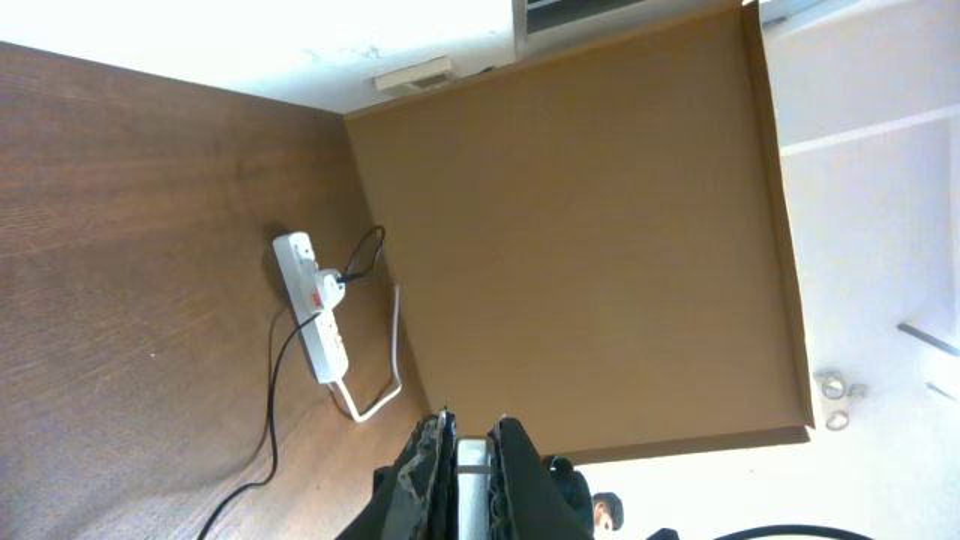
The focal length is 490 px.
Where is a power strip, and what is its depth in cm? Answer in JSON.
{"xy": [291, 246], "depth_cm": 62.6}
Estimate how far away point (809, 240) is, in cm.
244.6
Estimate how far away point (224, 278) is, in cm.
51.5
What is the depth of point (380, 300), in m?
0.959
